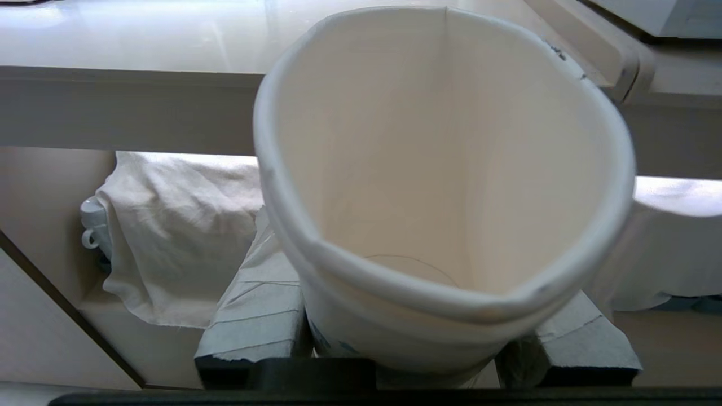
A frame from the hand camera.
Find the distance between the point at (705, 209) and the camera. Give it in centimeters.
58.9

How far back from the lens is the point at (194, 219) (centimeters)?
69.2

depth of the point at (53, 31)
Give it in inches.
17.9

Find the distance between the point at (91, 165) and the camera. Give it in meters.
0.727

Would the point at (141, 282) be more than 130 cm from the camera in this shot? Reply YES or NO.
NO

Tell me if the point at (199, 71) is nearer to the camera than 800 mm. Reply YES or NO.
YES

